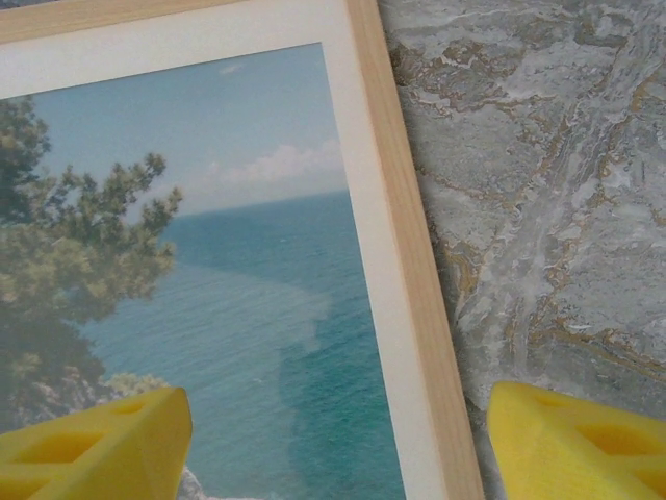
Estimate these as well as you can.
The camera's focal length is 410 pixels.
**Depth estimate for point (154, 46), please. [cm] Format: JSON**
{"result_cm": 27.7}

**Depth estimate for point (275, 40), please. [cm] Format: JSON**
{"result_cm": 27.1}

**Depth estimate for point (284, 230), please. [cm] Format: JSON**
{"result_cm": 25.6}

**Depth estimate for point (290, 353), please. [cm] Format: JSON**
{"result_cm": 24.7}

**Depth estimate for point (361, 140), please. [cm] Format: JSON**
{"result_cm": 25.8}

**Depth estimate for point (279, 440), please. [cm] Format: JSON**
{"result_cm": 24.3}

